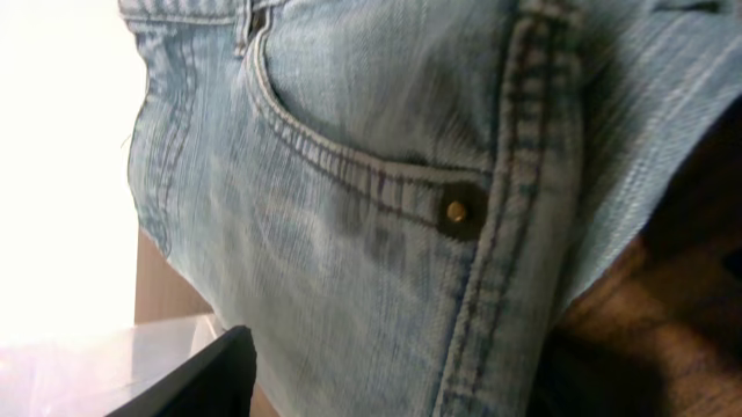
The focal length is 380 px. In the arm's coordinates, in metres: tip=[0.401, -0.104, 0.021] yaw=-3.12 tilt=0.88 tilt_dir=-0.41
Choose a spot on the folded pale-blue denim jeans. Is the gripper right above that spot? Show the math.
Folded pale-blue denim jeans: at (349, 233)
Going straight down, the gripper lands at: (367, 345)
Offset right in the image ≈ -0.009 m
Offset up in the image ≈ 0.027 m
Image right, in the arm's axes = (cos(yaw), sin(yaw)) = (cos(-3.12), sin(-3.12)) = (-1.000, -0.022)
Image up, in the arm's axes = (-sin(yaw), cos(yaw)) = (0.022, -1.000)
Move = offset right × image right + offset up × image up = -0.009 × (-1.000, -0.022) + 0.027 × (0.022, -1.000) = (0.010, -0.027) m
Goal = tip + move = (0.401, -0.104) + (0.010, -0.027) = (0.411, -0.131) m
Length of the move = √(0.010² + (-0.027)²) = 0.029 m
Lined up (within 0.02 m)? 0.029 ≥ 0.02, so no
